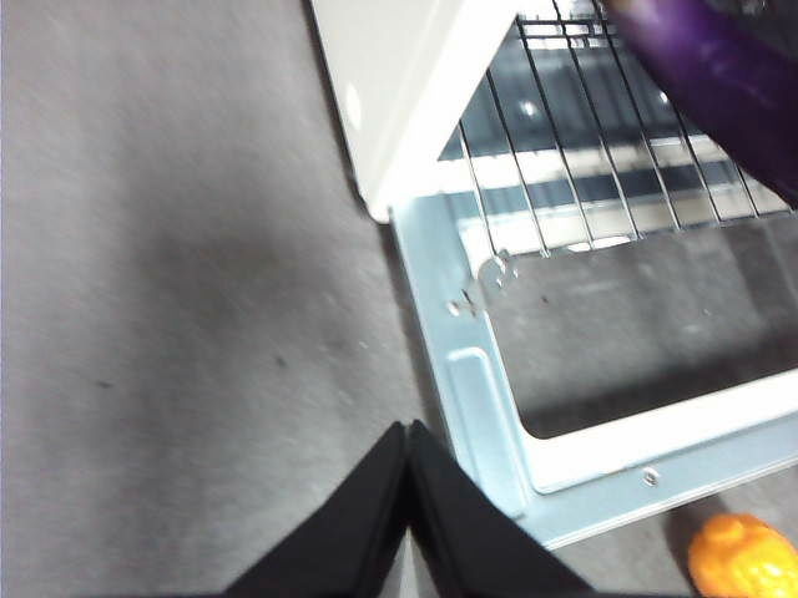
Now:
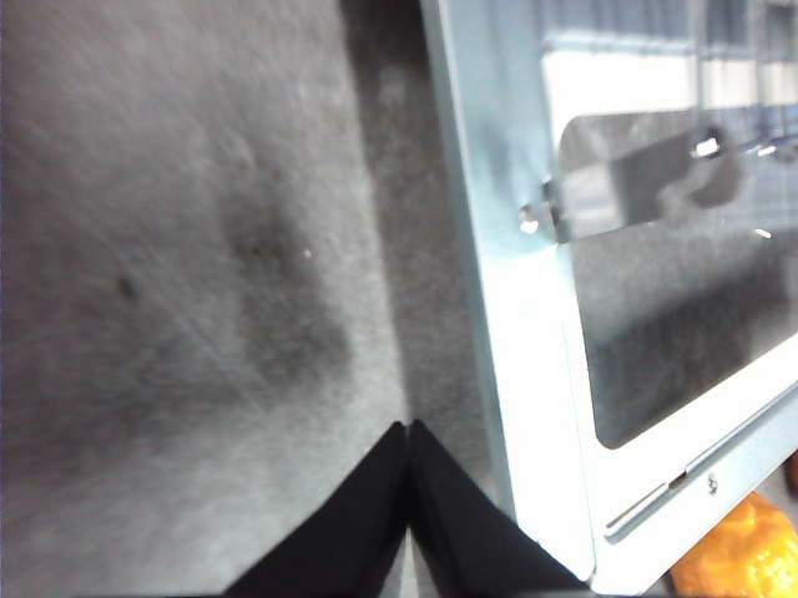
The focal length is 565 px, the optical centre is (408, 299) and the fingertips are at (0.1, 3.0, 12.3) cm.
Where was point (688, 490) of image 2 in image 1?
[626, 479]
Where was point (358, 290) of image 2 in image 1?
[393, 363]
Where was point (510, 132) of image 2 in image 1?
[437, 271]
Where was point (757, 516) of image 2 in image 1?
[744, 529]
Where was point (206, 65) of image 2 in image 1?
[312, 265]
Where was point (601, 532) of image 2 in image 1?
[533, 490]
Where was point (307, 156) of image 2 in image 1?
[363, 299]
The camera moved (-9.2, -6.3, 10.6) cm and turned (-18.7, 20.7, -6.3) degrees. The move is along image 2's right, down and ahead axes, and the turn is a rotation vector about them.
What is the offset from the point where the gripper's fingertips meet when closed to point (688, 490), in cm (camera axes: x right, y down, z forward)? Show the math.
In image 1: (626, 479)
Lens distortion: small
Without the rotation = (626, 479) rotated by (18.7, -20.7, 6.3) degrees = (397, 292)
Disparity in x = 397 − 688 = -291 px
Pixels from centre = 397 − 408 = -11 px
Depth = (focal length × move right − pixels from centre × move ahead) / disparity = (565 × (-9.2) − (-11) × 10.6) / (-291) = (-5198 − (-116.6)) / (-291) = -5081.4 / (-291) = 17.5 cm
Right of the camera = (x − centre x) × depth / focal length = (688 − 408) × 17.5 / 565 = 8.7 cm
Down from the camera = (y − centre y) × depth / focal length = (490 − 299) × 17.5 / 565 = 5.9 cm
From the fingertips = (right, down, depth) − fingertips = (8.7, 5.9, 17.5) − (0.1, 3.0, 12.3) = (8.6, 2.9, 5.2) cm
Would closing now pinch that exact spot? no
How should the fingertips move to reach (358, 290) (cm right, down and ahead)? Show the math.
In image 1: (393, 363)
Lens distortion: small
Without the rotation = (393, 363) rotated by (18.7, -20.7, 6.3) degrees = (176, 158)
Disparity in x = 176 − 358 = -182 px
Pixels from centre = 176 − 408 = -232 px
Depth = (focal length × move right − pixels from centre × move ahead) / disparity = (565 × (-9.2) − (-232) × 10.6) / (-182) = (-5198 − (-2459.2)) / (-182) = -2738.8 / (-182) = 15.0 cm
Right of the camera = (x − centre x) × depth / focal length = (358 − 408) × 15.0 / 565 = -1.3 cm
Down from the camera = (y − centre y) × depth / focal length = (290 − 299) × 15.0 / 565 = -0.2 cm
From the fingertips = (right, down, depth) − fingertips = (-1.3, -0.2, 15.0) − (0.1, 3.0, 12.3) = (-1.4, -3.2, 2.7) cm
Would closing now pinch that exact spot? no
